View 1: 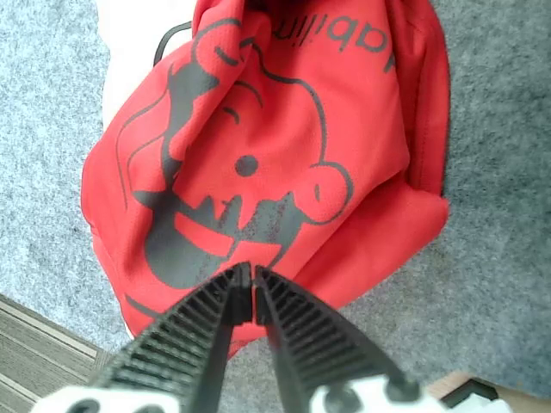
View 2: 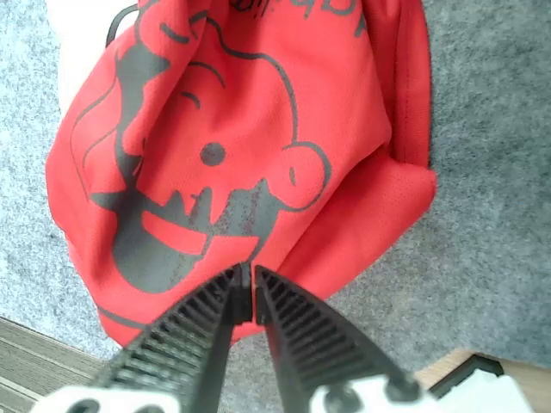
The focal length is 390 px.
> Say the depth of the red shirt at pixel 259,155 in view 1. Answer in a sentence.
Its depth is about 6 inches.
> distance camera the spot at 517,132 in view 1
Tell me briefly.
Looks like 8 inches.
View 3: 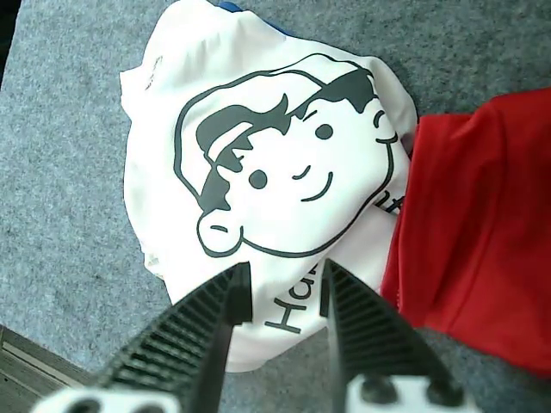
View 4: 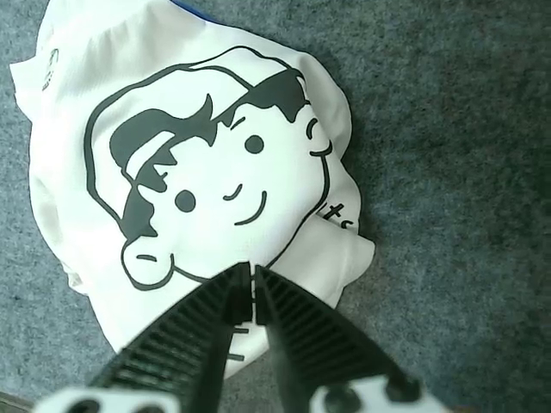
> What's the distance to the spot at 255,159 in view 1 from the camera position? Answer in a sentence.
I'd say 6 inches.
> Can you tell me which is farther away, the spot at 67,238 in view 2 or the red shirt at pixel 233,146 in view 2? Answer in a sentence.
The spot at 67,238 in view 2 sits farther back.
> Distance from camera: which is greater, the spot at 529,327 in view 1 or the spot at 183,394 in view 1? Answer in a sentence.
The spot at 529,327 in view 1 is the more distant one.
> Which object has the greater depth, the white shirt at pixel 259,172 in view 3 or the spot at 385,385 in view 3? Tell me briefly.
the white shirt at pixel 259,172 in view 3
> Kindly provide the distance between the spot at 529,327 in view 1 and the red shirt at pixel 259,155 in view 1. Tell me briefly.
About 7 inches, straight-line.
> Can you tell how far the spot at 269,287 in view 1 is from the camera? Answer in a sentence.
The camera is 5 inches from the spot at 269,287 in view 1.
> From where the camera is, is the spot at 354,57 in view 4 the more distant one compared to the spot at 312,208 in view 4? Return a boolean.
true
